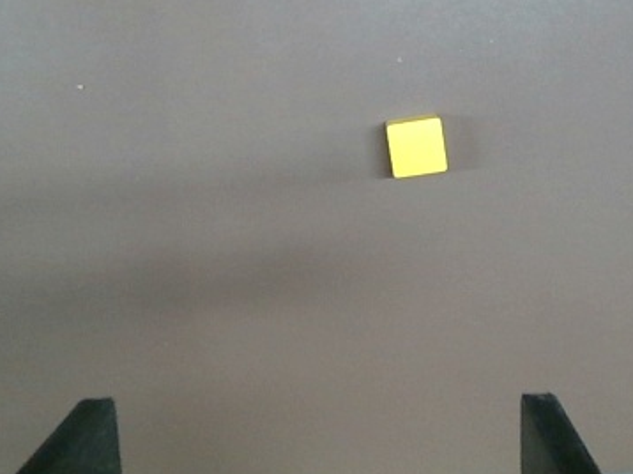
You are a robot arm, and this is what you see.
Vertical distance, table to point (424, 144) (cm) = 3.5
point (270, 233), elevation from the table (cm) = 0.0
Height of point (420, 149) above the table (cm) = 3.5
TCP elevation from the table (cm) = 51.5
